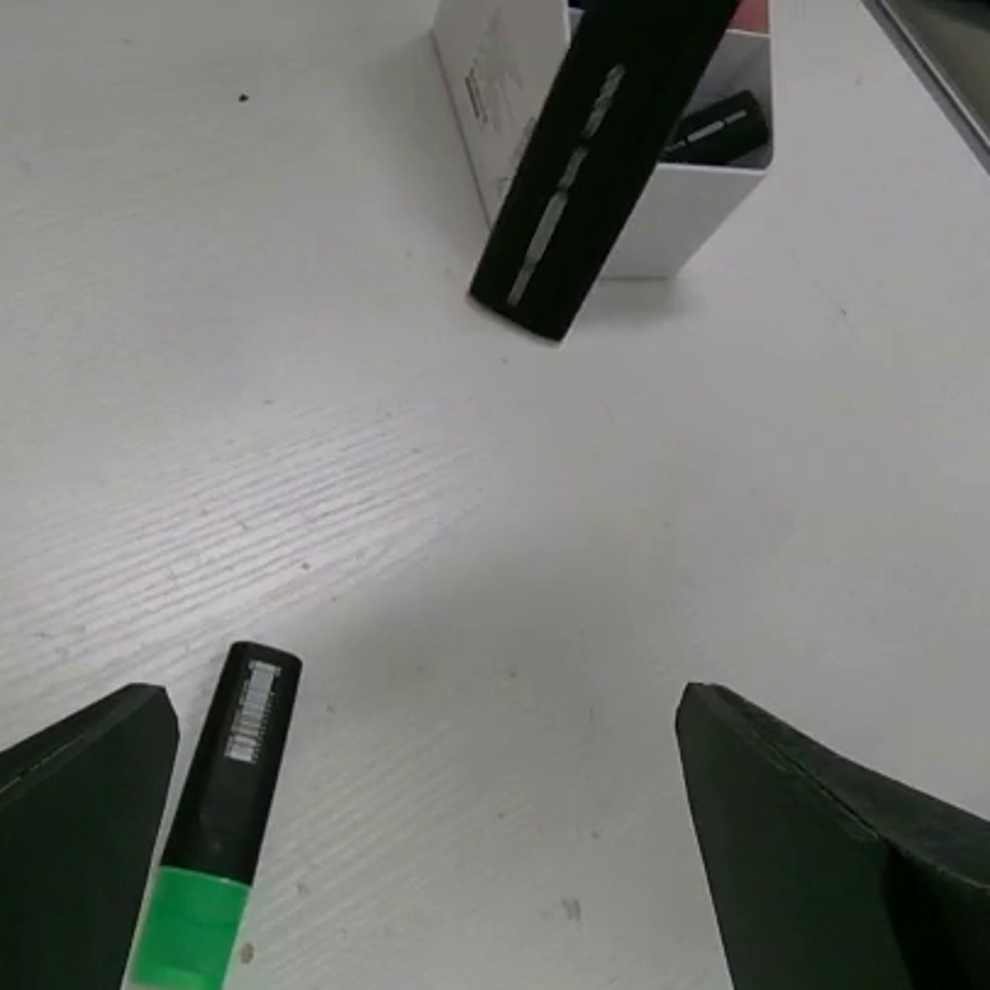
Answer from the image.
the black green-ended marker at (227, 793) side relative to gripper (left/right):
Left.
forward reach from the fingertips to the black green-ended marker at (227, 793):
5.2 centimeters.
